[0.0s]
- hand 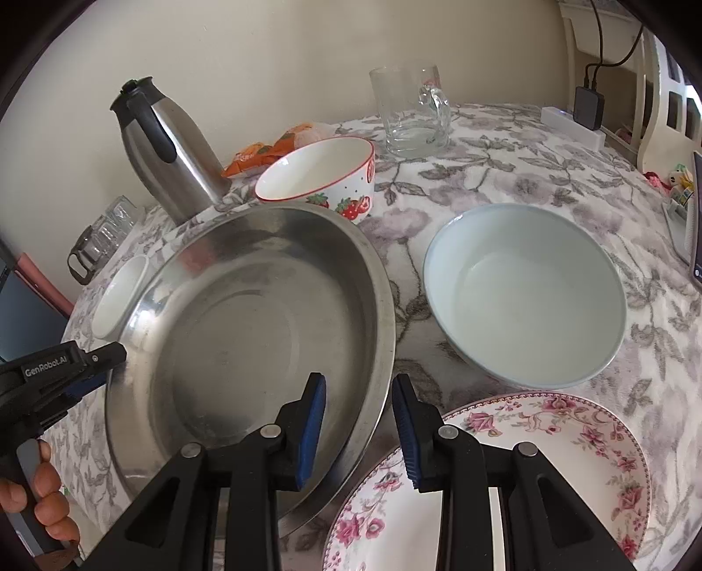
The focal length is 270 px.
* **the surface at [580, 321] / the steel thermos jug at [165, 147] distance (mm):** 440
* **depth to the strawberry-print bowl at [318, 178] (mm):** 262
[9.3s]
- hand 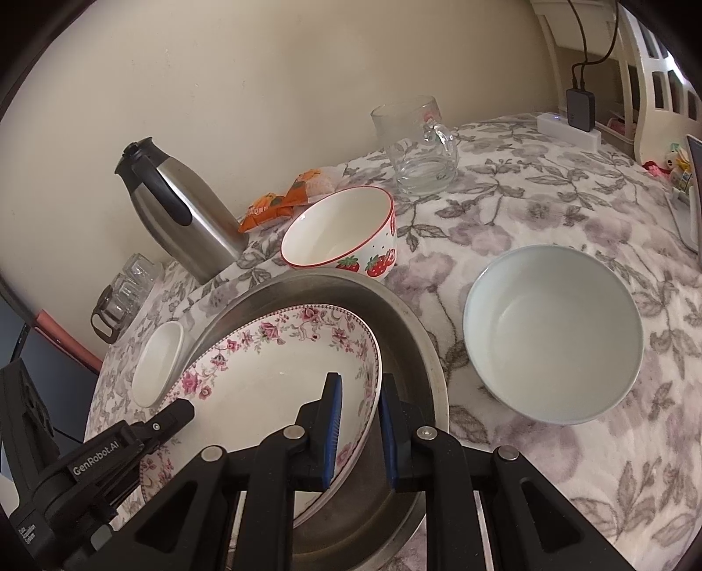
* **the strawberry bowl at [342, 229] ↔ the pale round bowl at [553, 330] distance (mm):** 229
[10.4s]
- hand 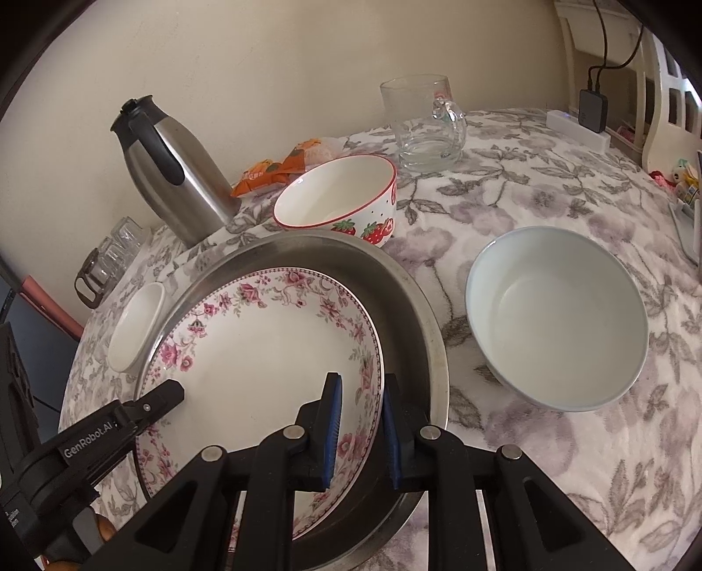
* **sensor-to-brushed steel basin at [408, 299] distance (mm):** 132
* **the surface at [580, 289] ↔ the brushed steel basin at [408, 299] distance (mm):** 116
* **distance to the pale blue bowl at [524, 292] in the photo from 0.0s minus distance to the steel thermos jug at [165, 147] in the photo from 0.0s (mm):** -94
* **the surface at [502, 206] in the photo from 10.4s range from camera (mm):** 219
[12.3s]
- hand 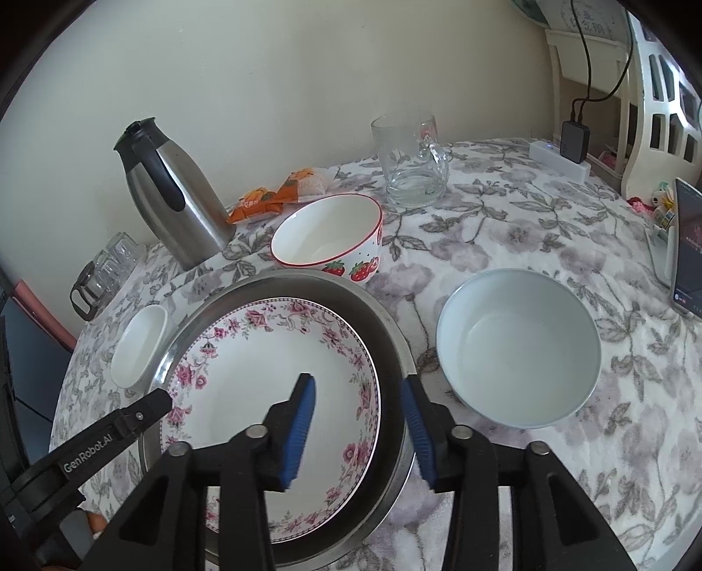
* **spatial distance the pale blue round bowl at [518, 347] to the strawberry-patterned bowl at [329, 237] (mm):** 233
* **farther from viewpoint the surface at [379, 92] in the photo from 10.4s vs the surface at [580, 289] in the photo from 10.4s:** surface at [379, 92] in the photo from 10.4s
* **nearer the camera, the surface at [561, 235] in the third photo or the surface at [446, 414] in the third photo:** surface at [446, 414] in the third photo
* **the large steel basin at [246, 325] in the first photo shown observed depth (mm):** 175
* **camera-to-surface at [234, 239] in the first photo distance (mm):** 201
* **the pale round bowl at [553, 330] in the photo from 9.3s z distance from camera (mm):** 139
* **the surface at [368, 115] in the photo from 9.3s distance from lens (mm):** 423
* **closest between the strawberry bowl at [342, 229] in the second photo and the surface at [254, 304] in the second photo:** surface at [254, 304] in the second photo
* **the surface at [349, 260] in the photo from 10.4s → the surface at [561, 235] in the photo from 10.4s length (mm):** 139
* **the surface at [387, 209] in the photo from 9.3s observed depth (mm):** 229
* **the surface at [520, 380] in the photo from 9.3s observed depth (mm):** 137
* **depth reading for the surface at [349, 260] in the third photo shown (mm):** 166
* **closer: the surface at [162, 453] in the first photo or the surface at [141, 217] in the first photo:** surface at [162, 453] in the first photo
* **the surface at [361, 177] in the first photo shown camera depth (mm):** 191
